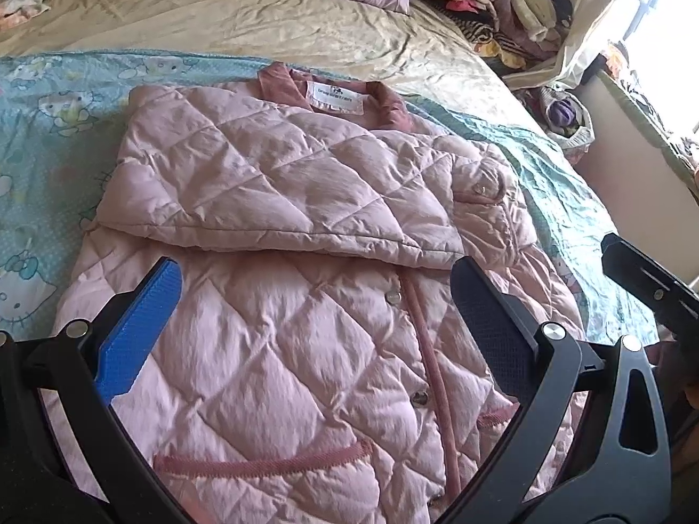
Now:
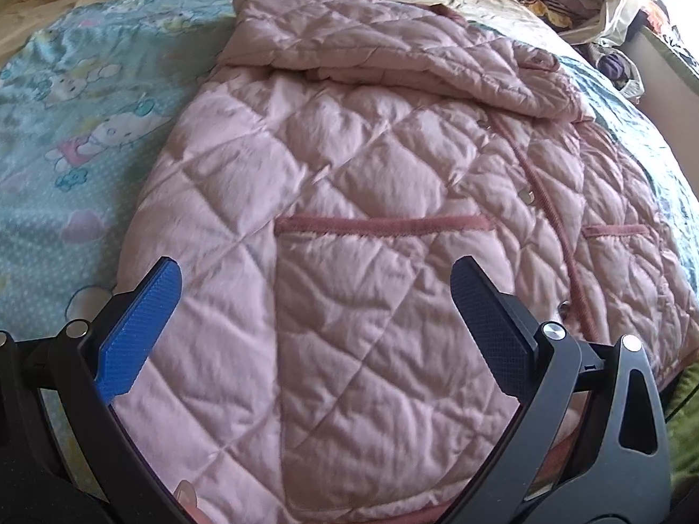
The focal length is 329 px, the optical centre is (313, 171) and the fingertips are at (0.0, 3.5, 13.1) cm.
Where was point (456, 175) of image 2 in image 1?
[339, 397]
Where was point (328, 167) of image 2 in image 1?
[200, 399]
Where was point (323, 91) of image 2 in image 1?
[206, 273]
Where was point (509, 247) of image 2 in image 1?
[381, 469]
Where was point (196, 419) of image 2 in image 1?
out of view
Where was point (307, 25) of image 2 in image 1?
[194, 174]
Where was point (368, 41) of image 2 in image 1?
[257, 222]
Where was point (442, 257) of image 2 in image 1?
[304, 494]
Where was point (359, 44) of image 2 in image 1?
[246, 226]
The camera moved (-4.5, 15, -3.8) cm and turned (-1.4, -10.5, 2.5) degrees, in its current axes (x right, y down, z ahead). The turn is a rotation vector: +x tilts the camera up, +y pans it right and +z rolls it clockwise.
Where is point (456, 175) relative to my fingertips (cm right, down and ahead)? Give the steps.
Same point in image 1: (339, 397)
Lens distortion: too large to triangulate
Depth by eye ≈ 22.3 cm
Right of the camera ≈ 10.3 cm
Down from the camera ≈ 0.3 cm
Offset = (right, down, depth) - fingertips = (10.3, 0.3, 22.3) - (0.0, 3.5, 13.1) = (10.3, -3.2, 9.2) cm
If I closed now, would that point be between the fingertips? no
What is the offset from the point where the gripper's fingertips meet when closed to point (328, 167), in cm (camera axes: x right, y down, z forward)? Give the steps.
Same point in image 1: (200, 399)
Lens distortion: too large to triangulate
Depth by eye ≈ 21.5 cm
Right of the camera = (x - centre x) * depth / focal length = (328 - 313) * 21.5 / 329 = 1.0 cm
Down from the camera = (y - centre y) * depth / focal length = (167 - 171) * 21.5 / 329 = -0.3 cm
Offset = (right, down, depth) - fingertips = (1.0, -0.3, 21.5) - (0.0, 3.5, 13.1) = (1.0, -3.8, 8.4) cm
If I closed now, would that point be between the fingertips? no
